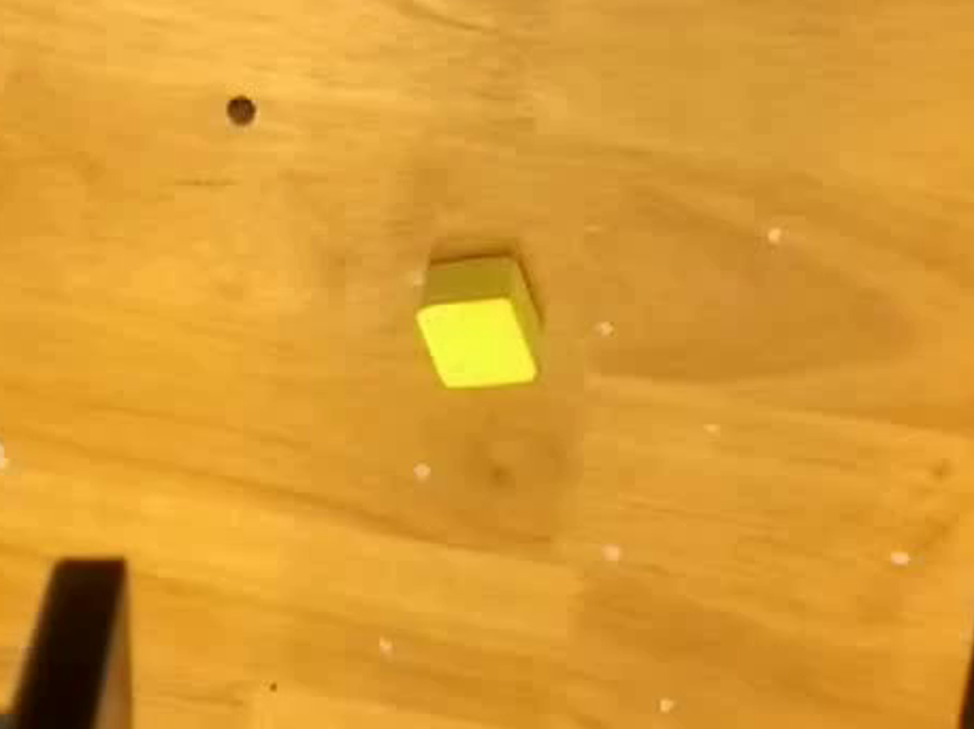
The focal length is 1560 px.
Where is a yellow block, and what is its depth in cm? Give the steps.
Pixel: (480, 325)
Opposite edges: (473, 258), (483, 385)
Apparent span = √((483 - 473)² + (385 - 258)²) = 127 px
Actual span ≈ 4.0 cm
Distance from the camera = focal length · actual span / apparent span = 1560 · 4.0 / 127 = 49.1 cm
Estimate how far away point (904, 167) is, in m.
0.457
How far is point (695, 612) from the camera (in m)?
0.550
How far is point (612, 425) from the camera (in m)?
0.518
